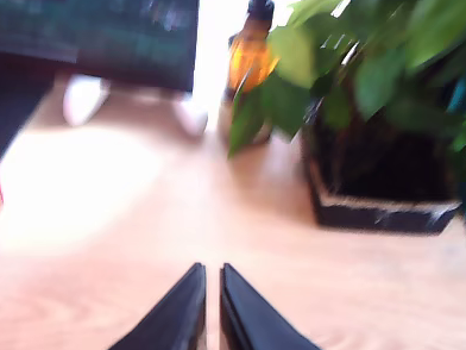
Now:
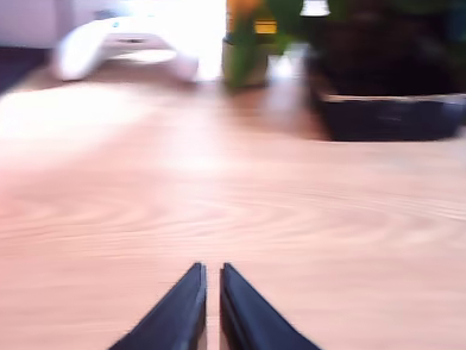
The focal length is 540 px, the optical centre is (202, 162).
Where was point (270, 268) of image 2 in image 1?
out of view
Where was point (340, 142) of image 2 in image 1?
[331, 230]
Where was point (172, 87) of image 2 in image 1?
[177, 138]
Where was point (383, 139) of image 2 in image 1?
[371, 231]
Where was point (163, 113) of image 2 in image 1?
[168, 179]
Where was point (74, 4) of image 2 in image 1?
hidden
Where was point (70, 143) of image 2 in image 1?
[81, 218]
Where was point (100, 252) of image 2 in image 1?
out of view
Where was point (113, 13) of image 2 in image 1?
hidden
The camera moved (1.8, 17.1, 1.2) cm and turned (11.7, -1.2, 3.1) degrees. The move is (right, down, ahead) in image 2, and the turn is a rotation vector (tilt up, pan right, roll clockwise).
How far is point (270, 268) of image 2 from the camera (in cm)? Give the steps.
Match in image 1: out of view, so can't triangulate
Depth ~ 32.5 cm
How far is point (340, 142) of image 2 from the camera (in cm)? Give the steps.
Match in image 1: (331, 230)
Lens distortion: small
With the camera's turn undone = (331, 230) rotated by (-11.7, 1.2, -3.1) degrees = (356, 339)
Disparity in y = 339 - 142 = 197 px
Pixels from centre = 339 - 162 = 177 px
Depth = (focal length * move down - pixels from centre * move ahead) / disparity = (540 * 17.1 - 177 * 1.2) / 197 = (9234 - 212.4) / 197 = 9021.6 / 197 = 45.8 cm
